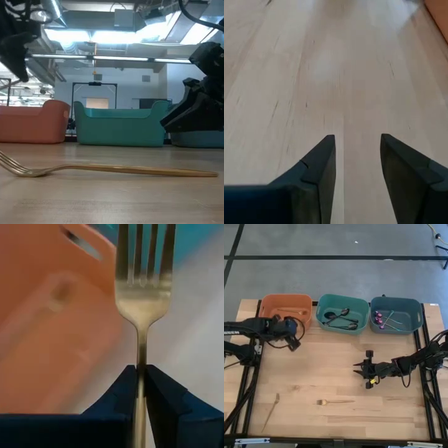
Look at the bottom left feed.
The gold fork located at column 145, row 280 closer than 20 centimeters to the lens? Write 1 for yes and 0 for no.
1

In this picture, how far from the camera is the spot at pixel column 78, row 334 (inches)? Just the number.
10.7

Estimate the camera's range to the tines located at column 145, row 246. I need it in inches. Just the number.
3.9

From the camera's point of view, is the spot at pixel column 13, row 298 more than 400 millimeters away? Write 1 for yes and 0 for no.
0

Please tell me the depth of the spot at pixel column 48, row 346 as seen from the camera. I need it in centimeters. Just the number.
27.5

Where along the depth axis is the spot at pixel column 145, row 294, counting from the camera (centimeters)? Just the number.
10.1

